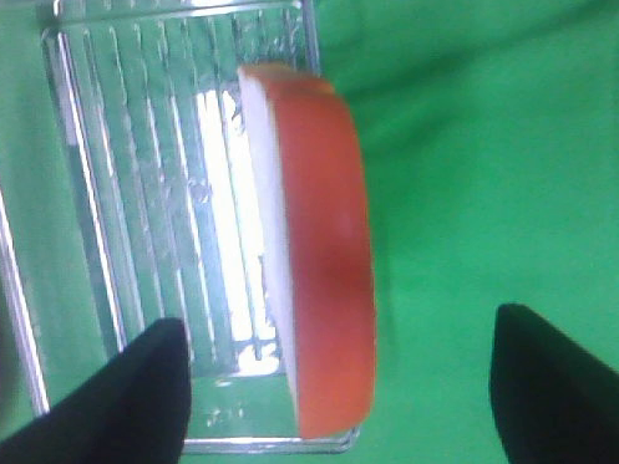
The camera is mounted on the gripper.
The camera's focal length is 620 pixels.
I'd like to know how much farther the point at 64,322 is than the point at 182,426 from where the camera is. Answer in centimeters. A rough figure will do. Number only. 19
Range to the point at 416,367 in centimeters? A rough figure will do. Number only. 29
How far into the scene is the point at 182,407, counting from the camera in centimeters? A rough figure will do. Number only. 12
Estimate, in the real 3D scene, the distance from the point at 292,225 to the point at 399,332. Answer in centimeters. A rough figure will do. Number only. 16
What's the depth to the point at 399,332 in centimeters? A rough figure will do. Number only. 29
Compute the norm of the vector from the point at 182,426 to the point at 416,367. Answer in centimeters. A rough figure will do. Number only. 19
